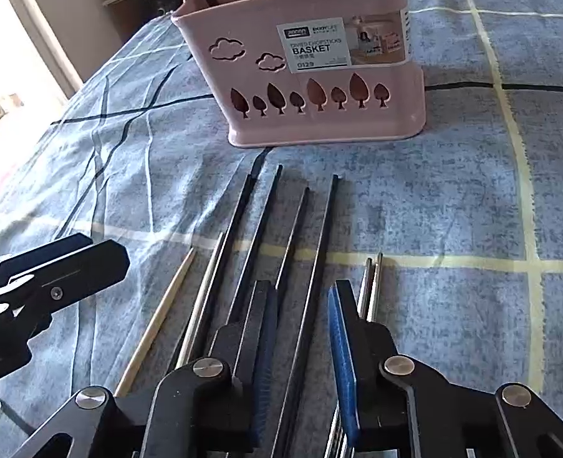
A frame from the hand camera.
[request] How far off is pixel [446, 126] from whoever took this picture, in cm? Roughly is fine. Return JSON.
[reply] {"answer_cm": 23}
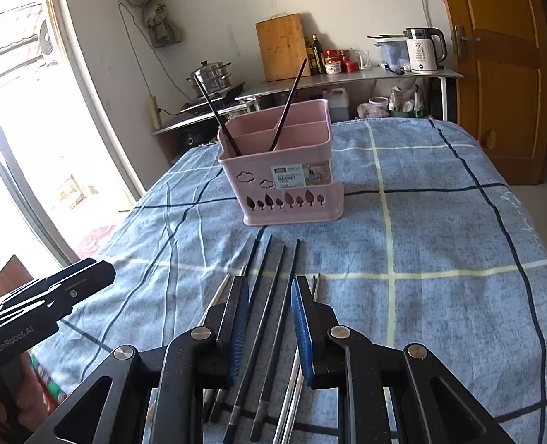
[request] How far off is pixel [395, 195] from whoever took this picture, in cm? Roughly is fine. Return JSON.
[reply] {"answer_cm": 34}
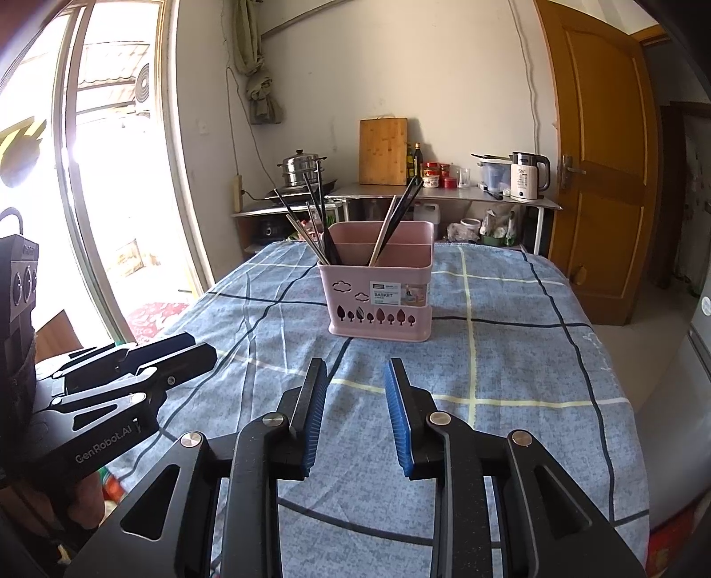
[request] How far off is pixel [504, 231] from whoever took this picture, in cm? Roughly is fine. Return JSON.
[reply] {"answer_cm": 142}
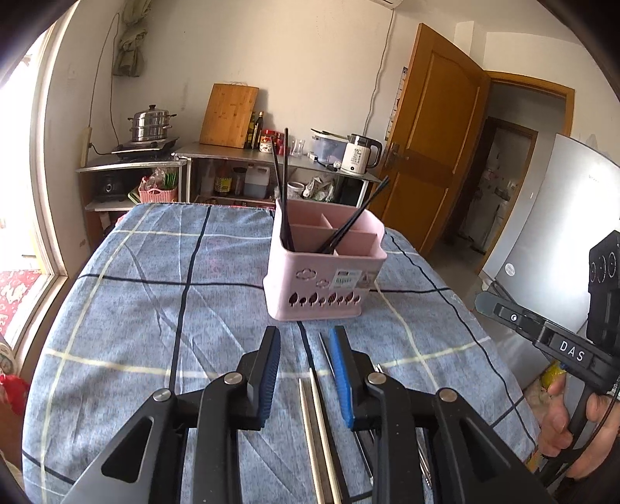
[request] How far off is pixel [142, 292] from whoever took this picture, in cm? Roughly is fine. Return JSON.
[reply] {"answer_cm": 29}
